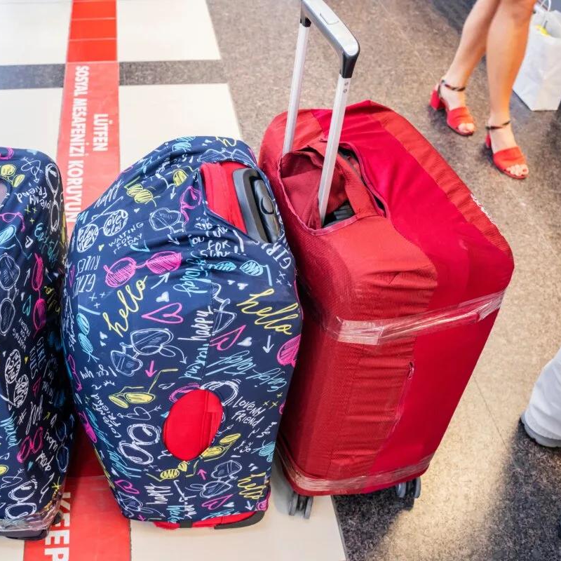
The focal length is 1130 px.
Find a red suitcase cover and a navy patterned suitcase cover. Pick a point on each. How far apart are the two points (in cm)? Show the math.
Red suitcase cover: at (381, 299), depth: about 186.1 cm
Navy patterned suitcase cover: at (180, 336), depth: about 183.0 cm
Offset in the image plane: about 33.5 cm
Depth offset = 186.1 - 183.0 = 3.1 cm
Distance = sqrt(offset in the image plane^2 + depth offset^2) = sqrt(33.5^2 + 3.1^2) = 33.6 cm
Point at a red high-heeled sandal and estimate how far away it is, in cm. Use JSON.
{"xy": [505, 154], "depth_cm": 320.5}
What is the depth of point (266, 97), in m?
3.501
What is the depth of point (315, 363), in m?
1.983
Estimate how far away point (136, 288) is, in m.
1.849
